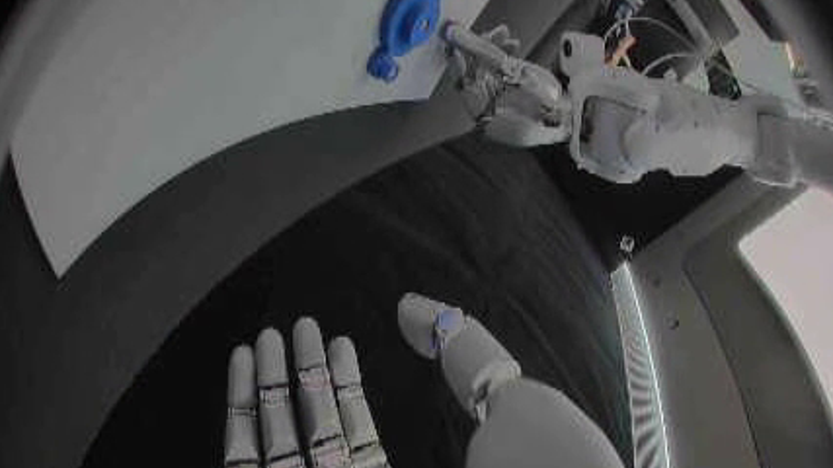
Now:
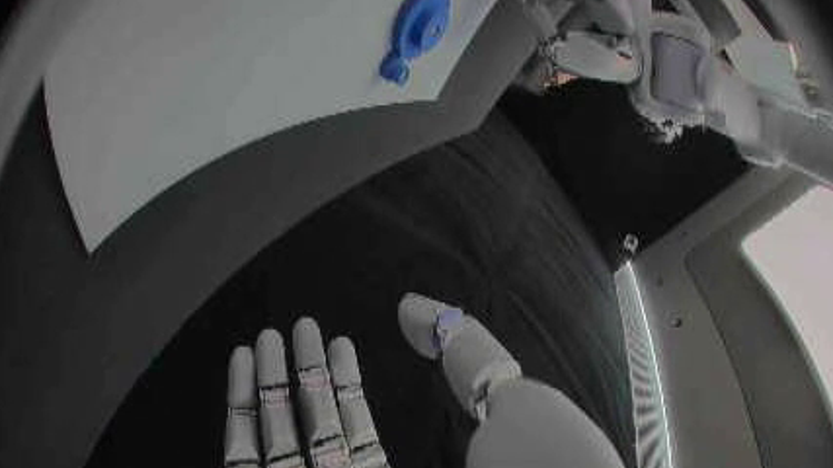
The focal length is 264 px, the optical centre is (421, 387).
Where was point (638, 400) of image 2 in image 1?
[635, 402]
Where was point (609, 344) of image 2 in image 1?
[606, 344]
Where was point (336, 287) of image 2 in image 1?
[330, 290]
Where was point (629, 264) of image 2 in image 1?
[625, 264]
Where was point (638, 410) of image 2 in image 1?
[636, 413]
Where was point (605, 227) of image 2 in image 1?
[601, 228]
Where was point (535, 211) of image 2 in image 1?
[531, 212]
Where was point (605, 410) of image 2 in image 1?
[603, 411]
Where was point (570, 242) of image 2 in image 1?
[567, 243]
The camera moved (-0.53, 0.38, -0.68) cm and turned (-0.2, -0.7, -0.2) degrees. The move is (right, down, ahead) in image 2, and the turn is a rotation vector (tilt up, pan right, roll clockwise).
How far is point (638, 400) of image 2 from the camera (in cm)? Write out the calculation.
In image 1: (635, 402)
Lens distortion: too large to triangulate
Depth by eye ≈ 162.4 cm
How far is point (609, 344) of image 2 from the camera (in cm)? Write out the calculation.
In image 1: (606, 344)
Lens distortion: too large to triangulate
Depth by eye ≈ 162.9 cm
